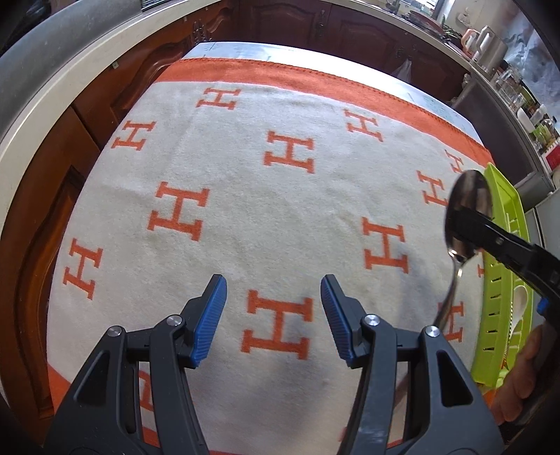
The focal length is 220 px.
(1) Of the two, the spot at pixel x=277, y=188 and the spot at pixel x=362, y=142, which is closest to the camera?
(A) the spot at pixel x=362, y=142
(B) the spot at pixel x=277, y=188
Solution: B
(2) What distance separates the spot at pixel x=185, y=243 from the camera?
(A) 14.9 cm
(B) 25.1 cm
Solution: A
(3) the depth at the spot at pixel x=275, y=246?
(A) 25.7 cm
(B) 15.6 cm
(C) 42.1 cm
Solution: B
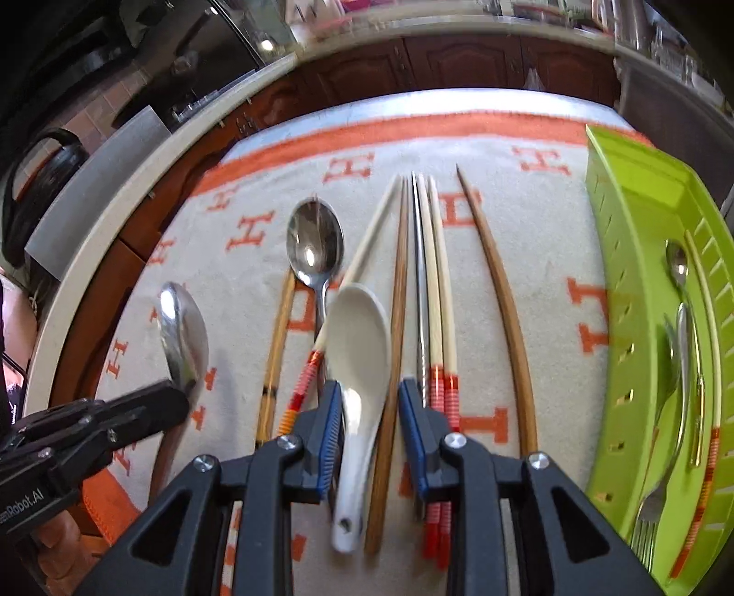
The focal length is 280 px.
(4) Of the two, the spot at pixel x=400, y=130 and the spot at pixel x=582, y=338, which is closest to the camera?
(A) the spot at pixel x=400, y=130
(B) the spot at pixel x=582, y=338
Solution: B
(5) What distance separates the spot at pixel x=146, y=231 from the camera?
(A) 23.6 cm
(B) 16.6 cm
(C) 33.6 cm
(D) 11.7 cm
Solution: C
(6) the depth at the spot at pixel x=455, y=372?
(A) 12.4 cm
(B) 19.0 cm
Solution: A
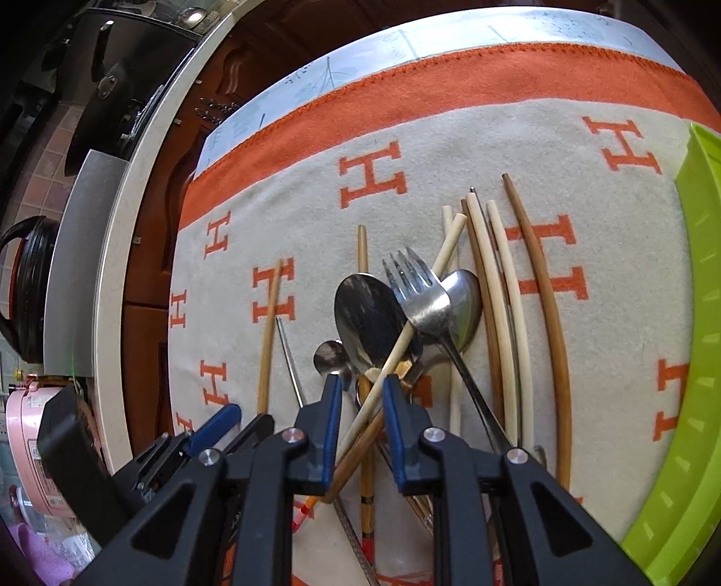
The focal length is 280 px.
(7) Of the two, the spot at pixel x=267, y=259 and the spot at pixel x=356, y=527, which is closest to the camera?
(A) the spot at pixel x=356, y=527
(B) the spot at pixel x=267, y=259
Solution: A
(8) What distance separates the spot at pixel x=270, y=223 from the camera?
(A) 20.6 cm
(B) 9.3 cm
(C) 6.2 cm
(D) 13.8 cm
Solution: A
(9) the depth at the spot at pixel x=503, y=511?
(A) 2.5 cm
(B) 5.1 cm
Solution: B
